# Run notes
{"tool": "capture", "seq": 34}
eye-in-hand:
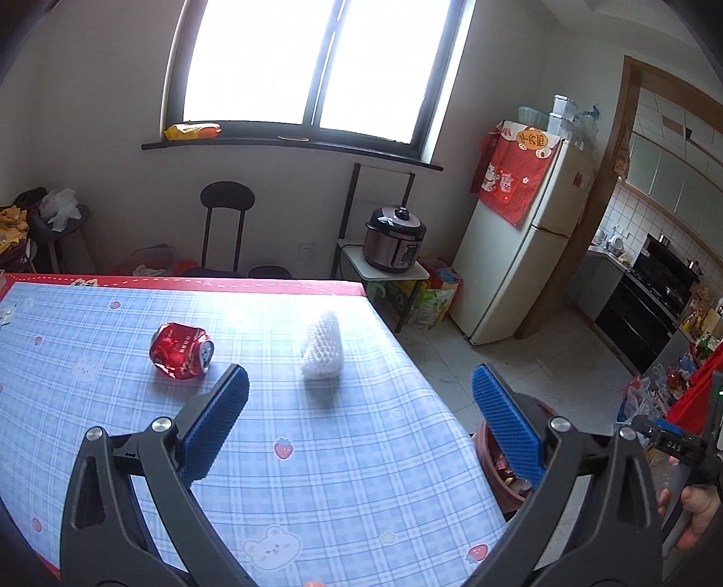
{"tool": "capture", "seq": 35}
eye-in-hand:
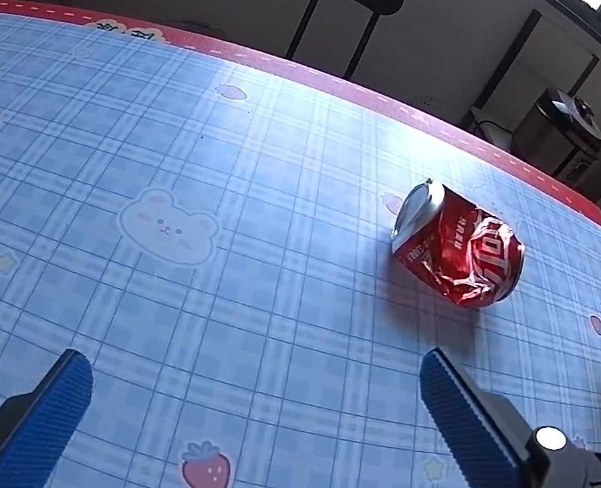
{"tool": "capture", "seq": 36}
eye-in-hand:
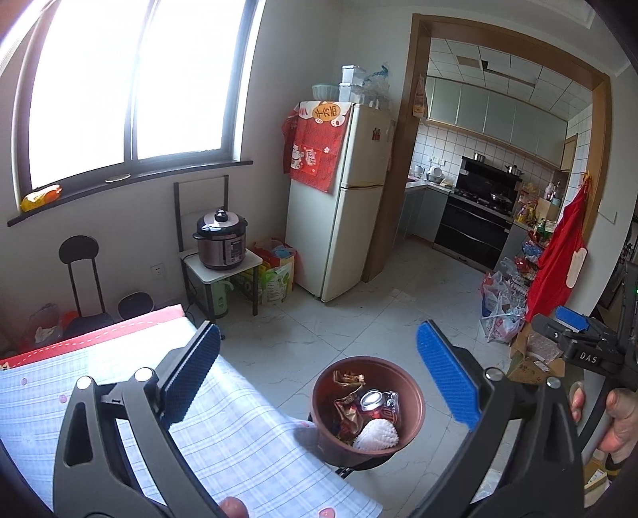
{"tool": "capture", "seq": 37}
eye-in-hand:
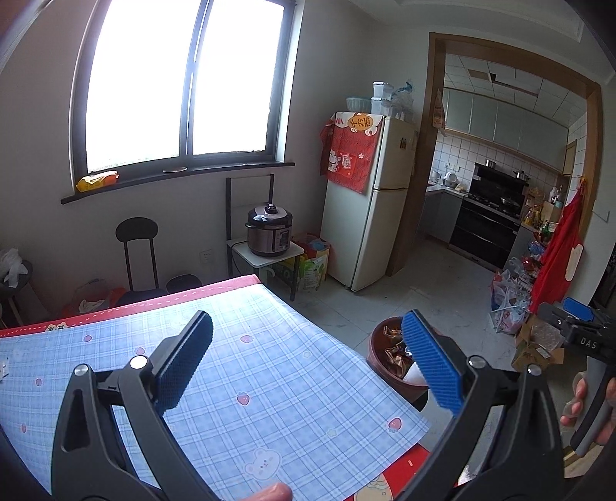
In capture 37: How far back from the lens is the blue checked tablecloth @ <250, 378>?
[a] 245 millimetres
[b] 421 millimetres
b
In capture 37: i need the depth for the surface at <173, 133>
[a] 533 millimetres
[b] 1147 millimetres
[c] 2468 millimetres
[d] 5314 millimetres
b
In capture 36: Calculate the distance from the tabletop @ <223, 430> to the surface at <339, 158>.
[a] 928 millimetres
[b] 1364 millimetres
b
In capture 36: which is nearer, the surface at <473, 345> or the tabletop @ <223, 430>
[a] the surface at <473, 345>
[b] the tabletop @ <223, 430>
b
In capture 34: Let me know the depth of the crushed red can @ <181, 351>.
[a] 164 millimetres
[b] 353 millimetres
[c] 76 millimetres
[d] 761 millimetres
b
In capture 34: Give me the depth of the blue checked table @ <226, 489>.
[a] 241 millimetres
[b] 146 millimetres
a
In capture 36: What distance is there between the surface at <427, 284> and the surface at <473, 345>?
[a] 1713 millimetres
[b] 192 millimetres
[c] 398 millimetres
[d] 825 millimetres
d
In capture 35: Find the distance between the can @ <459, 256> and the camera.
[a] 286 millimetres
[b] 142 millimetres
a
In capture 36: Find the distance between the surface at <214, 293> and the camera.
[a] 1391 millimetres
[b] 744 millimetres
a
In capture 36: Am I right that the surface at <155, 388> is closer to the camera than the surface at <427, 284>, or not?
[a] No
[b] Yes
b
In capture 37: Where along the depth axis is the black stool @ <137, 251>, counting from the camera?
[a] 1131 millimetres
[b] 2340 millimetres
a
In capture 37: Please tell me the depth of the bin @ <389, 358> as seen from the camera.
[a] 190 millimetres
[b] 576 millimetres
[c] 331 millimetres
b
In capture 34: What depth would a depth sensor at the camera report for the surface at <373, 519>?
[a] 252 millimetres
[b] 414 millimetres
a
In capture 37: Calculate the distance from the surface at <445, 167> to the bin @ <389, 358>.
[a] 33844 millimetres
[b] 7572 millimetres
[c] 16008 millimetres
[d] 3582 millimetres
d
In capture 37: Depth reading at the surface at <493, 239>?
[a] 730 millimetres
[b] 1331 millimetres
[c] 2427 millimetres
c
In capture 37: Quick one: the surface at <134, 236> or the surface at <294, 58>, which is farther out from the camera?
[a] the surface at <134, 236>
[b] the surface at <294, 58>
b
